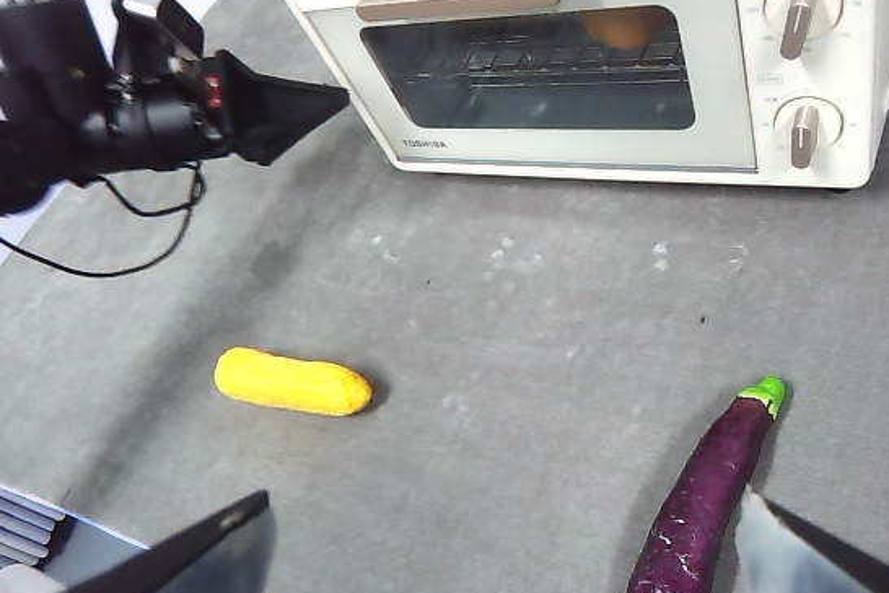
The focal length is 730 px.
fingertips → the potato:
364 mm
